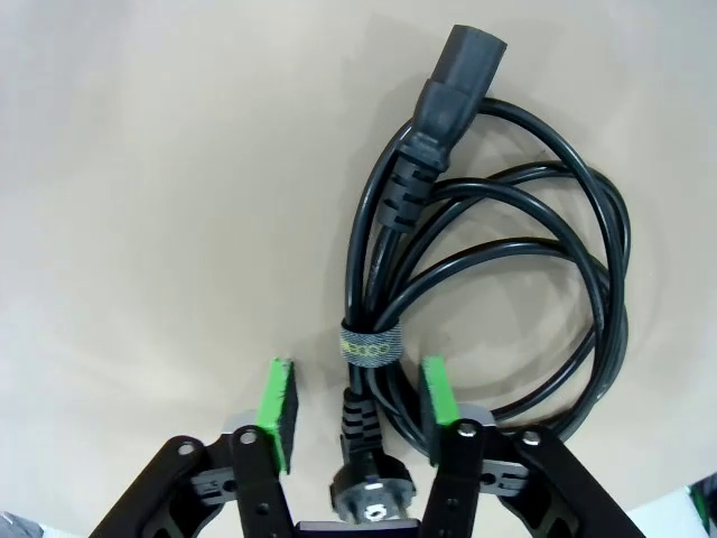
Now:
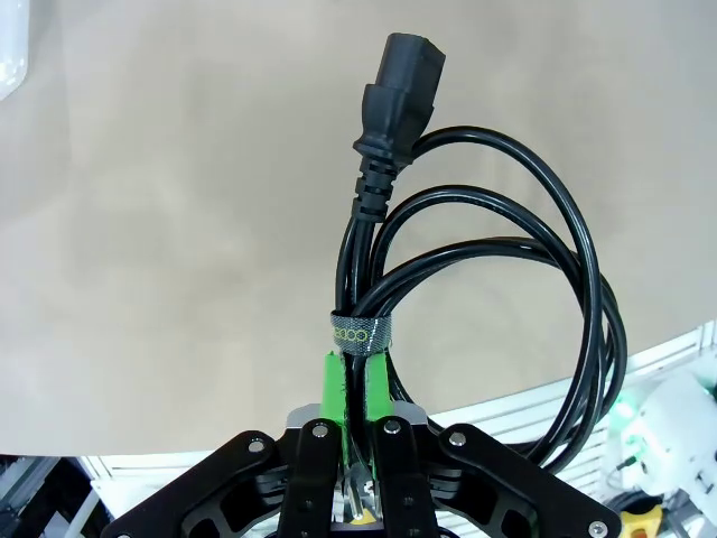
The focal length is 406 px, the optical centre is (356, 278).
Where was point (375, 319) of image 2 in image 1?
moved
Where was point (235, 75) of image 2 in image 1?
[174, 61]
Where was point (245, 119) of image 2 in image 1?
[180, 149]
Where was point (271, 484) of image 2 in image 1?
on the gripper
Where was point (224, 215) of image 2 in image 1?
[135, 310]
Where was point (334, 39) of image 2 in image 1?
[375, 21]
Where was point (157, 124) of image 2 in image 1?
[41, 135]
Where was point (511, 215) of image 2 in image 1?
moved
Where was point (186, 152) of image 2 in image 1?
[79, 193]
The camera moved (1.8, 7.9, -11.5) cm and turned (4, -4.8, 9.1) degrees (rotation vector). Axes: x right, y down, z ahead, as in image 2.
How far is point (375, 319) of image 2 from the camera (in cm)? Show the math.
Match in image 1: it moved, so can't triangulate
Estimated depth ≈ 14.1 cm
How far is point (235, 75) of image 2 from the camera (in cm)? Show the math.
Match in image 1: (174, 61)
Lens distortion: too large to triangulate
Estimated depth ≈ 24.1 cm
